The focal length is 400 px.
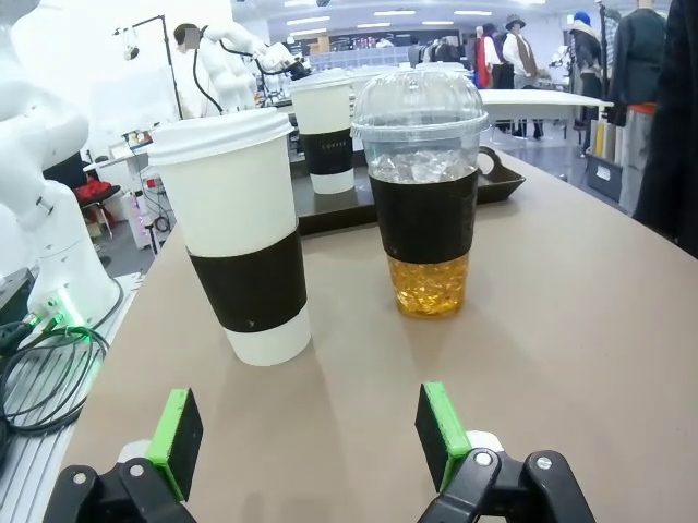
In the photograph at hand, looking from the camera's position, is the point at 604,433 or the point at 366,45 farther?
the point at 366,45

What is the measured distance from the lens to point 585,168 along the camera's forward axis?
10.763 ft

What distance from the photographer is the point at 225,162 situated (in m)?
0.190

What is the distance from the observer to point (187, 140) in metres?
0.185

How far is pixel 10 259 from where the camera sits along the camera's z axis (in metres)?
2.248

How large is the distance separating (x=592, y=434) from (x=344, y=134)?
0.462 metres

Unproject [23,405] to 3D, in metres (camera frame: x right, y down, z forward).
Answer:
(-0.500, 0.205, 0.429)

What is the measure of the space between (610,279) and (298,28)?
5.863 meters

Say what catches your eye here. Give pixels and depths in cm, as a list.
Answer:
- dome cup (428, 208): 24.3 cm
- white cup (245, 251): 22.1 cm

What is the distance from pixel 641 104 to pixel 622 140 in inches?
21.30

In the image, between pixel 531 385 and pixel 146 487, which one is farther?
pixel 531 385

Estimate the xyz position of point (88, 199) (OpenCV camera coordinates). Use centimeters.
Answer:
(-234.7, -65.2, 297.4)

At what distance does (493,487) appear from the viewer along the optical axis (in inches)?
3.21

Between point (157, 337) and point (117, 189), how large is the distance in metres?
3.560

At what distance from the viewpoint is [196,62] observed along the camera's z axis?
6.334 feet

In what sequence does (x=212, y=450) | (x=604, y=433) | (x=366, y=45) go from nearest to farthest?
1. (x=604, y=433)
2. (x=212, y=450)
3. (x=366, y=45)

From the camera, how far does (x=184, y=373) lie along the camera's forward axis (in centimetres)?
27.2

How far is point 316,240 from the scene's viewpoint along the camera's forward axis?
450mm
